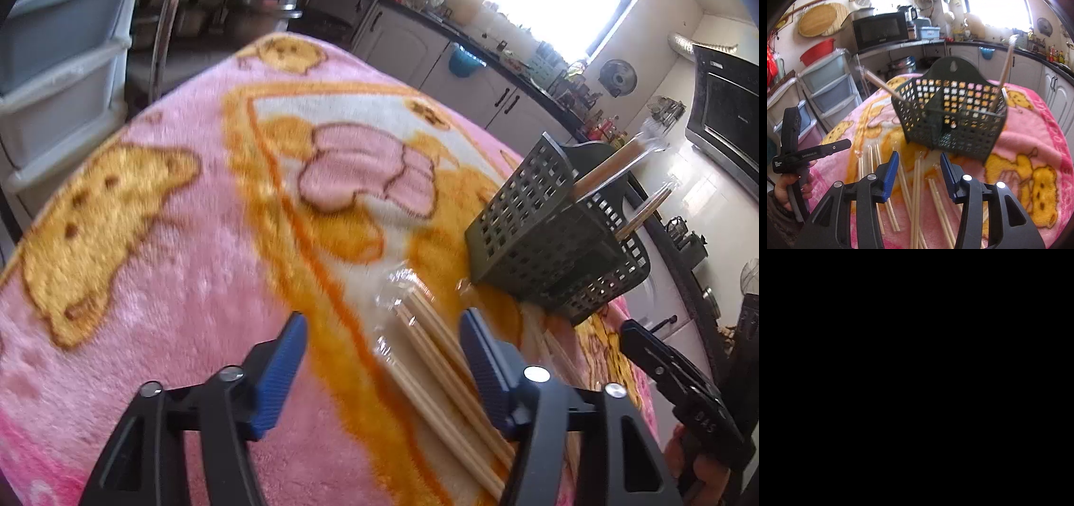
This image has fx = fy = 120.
**Quick check: how far is the scattered chopsticks at (916, 191) from point (908, 210)?**
3.5 cm

**What distance is the green holder at (951, 115) from the camera at?**
15.6 cm

**camera to the scattered chopsticks at (916, 191) distance pls**
17.0 cm

**Need to know the nearer one: point (929, 62) or point (908, 210).**
Point (908, 210)

**Tell me if point (824, 118) is nearer to the camera than 30 cm.**
No

**Distance of point (997, 153) from the lens?**
19.1 cm

**Depth to point (926, 136), please.**
21.9 cm

**What is the depth value of point (928, 149)?**
23.4 cm

